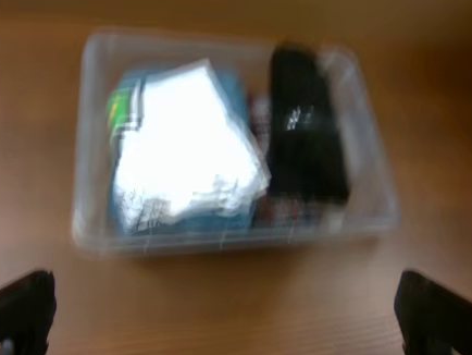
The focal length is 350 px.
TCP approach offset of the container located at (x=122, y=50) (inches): 16.1
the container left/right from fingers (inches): 5.5 left
